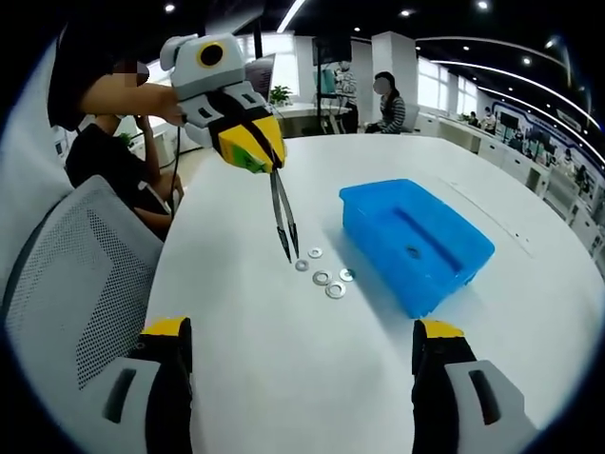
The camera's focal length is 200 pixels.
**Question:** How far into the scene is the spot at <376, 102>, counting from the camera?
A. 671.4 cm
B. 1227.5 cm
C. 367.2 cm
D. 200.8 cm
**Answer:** C. 367.2 cm

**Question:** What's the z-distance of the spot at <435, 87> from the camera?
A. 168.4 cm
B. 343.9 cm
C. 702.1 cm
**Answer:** B. 343.9 cm

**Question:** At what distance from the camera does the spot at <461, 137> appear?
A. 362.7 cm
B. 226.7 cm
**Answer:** B. 226.7 cm

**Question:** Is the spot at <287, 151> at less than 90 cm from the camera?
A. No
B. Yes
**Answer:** B. Yes

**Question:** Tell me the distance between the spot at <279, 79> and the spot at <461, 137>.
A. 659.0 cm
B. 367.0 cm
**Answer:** B. 367.0 cm

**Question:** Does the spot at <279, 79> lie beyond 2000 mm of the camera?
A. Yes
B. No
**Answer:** A. Yes

